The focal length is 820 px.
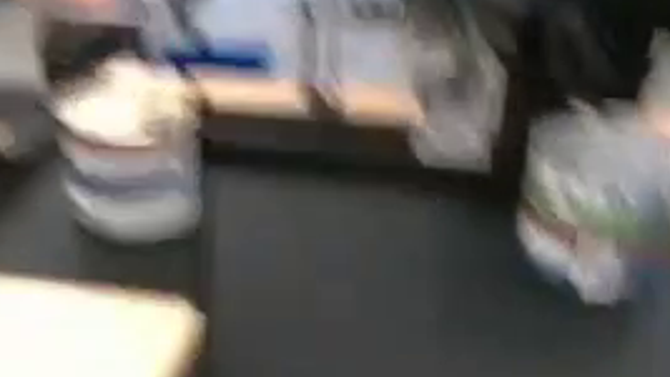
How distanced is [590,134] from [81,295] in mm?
316

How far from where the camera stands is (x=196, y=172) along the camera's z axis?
0.539m

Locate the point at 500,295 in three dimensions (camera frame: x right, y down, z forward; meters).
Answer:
(0.097, 0.063, 0.483)

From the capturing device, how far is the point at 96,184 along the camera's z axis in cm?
50.4

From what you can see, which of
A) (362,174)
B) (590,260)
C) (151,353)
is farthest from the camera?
(362,174)

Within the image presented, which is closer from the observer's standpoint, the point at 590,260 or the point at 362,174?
the point at 590,260

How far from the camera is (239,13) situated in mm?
3582

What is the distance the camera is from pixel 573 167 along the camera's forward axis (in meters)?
0.475

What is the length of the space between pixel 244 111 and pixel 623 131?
1.017 ft

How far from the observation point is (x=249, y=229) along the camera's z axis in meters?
0.539

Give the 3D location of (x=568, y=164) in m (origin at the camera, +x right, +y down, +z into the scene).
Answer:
(0.132, -0.012, 0.478)

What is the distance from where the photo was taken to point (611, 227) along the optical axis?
0.458 meters

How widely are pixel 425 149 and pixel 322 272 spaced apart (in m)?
0.164

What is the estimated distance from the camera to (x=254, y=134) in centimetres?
64.7

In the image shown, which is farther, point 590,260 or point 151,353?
point 590,260

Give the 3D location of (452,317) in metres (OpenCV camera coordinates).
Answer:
(0.066, 0.073, 0.459)

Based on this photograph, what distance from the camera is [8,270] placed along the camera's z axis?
48.3 centimetres

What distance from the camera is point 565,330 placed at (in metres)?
0.454

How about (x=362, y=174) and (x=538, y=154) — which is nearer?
(x=538, y=154)

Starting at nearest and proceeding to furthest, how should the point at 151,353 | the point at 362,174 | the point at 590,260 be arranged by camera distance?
the point at 151,353
the point at 590,260
the point at 362,174

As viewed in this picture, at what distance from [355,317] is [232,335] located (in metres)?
0.070

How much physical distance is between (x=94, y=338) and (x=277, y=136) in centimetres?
31.7

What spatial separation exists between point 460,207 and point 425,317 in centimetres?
14.3
